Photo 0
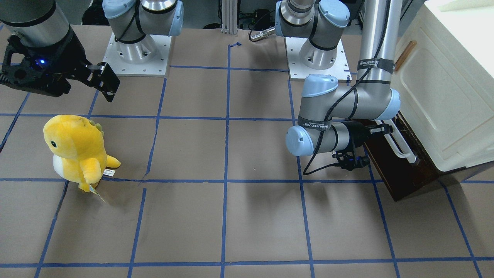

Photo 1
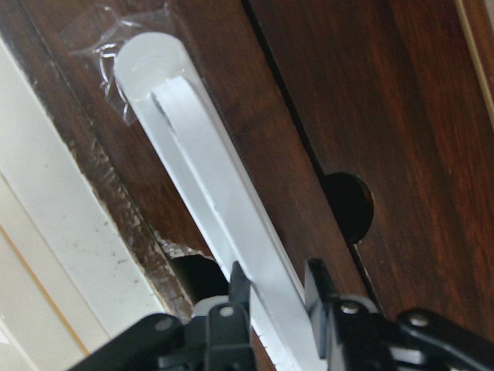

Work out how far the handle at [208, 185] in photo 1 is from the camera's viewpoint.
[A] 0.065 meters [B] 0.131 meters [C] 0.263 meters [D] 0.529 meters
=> [B]
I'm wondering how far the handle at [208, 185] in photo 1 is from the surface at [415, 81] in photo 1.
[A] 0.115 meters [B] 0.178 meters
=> [A]
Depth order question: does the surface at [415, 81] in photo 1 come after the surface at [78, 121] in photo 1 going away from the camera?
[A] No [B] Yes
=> [B]
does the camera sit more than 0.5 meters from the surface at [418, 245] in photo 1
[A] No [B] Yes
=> [A]
